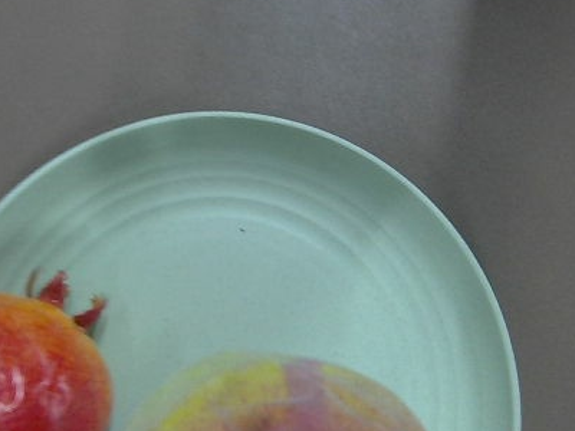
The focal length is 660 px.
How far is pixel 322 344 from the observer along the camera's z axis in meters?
0.277

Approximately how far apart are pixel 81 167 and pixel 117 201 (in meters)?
0.021

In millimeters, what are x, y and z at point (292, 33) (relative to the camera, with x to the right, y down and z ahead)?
(2, -82, 297)

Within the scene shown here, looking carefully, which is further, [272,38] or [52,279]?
[272,38]

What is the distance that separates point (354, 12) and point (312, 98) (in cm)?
4.5

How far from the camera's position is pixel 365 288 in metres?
0.279

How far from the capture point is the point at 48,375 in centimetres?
20.5

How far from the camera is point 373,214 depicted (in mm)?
274

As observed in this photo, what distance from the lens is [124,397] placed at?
0.878ft

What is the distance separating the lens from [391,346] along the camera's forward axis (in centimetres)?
27.8

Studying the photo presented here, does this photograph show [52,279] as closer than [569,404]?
Yes

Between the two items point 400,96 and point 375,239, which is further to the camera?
point 400,96

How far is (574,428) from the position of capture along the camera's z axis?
28.8 cm

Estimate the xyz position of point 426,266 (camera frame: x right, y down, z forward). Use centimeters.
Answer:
(5.5, 2.0, 27.2)

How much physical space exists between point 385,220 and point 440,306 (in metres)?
0.040

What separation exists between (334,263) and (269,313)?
34mm

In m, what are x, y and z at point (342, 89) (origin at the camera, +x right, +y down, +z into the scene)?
(0.024, -0.056, 0.295)

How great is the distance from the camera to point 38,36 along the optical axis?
288mm

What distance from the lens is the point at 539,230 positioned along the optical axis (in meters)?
0.295

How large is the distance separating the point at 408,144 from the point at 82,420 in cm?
17.5

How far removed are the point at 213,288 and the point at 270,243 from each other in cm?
3.0
